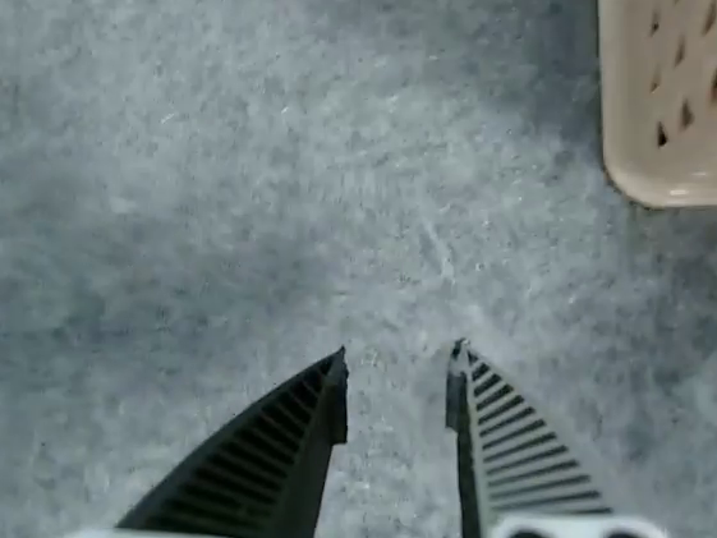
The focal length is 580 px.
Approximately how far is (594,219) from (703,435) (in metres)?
0.073

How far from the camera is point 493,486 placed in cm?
8.5

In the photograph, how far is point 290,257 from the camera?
192mm

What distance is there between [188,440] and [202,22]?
0.467 feet

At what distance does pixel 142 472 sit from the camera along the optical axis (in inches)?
7.48

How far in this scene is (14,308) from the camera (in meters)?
0.202

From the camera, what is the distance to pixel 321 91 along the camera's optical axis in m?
0.197

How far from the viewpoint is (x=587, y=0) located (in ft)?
0.621

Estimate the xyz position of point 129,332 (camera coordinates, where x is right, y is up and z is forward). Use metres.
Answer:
(-0.076, -0.021, 0.196)

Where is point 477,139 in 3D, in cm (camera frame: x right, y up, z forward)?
(3.9, 4.2, 18.9)

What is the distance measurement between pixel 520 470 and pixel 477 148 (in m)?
0.124

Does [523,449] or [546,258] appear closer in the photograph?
[523,449]

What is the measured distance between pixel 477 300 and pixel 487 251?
16mm

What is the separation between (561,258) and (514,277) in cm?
1.6

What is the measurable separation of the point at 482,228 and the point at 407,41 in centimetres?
6.8

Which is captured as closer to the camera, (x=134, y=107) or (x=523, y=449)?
(x=523, y=449)

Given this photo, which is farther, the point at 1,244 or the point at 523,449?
the point at 1,244

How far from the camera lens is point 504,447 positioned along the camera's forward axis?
9.4 cm

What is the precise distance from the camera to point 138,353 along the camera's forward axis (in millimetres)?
195

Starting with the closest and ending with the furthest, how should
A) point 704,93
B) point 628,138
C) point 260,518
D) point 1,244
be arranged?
1. point 260,518
2. point 704,93
3. point 628,138
4. point 1,244

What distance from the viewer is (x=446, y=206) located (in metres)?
0.187

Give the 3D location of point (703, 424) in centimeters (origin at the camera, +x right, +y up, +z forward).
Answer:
(10.4, -4.7, 17.0)

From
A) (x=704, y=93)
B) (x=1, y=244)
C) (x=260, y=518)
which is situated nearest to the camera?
(x=260, y=518)
